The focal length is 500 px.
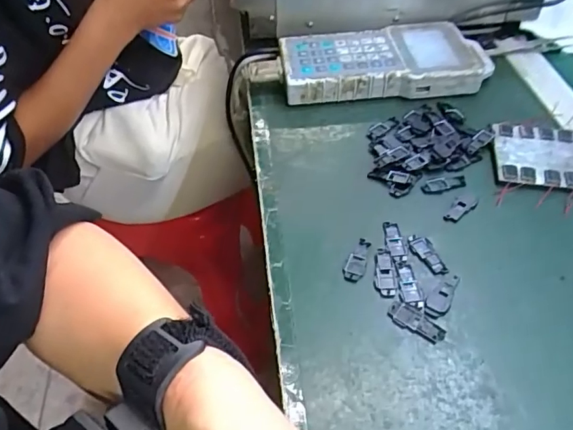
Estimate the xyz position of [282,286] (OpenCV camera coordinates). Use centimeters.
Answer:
(-0.3, 5.3, 37.6)

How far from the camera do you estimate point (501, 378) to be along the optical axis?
32.4 centimetres

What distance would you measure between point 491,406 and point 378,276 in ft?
0.373

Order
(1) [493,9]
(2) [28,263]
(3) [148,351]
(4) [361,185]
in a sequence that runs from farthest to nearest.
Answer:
(1) [493,9] > (4) [361,185] > (2) [28,263] > (3) [148,351]

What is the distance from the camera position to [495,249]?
38.8 centimetres

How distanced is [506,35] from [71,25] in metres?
0.533

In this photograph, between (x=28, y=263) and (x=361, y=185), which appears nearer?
(x=28, y=263)

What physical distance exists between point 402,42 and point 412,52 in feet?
0.060

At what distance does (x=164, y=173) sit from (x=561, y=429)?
0.519m

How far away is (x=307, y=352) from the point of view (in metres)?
0.341

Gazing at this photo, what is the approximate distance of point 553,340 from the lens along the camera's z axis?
0.342 metres

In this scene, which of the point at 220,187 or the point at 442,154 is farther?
the point at 220,187

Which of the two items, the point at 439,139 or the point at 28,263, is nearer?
the point at 28,263

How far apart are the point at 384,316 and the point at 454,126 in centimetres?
22.2

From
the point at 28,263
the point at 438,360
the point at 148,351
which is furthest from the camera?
the point at 438,360

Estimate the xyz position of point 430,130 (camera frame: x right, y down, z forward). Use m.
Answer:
(0.137, -0.081, 0.479)

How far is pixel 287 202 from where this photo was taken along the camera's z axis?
43.5 centimetres

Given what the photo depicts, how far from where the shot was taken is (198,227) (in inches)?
32.08

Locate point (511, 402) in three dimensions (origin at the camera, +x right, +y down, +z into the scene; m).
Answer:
(0.141, 0.117, 0.315)

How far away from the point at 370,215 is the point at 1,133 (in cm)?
44.0

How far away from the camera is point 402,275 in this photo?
0.377 metres

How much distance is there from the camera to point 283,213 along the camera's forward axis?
426 mm

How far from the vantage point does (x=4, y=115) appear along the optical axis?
1.879 ft
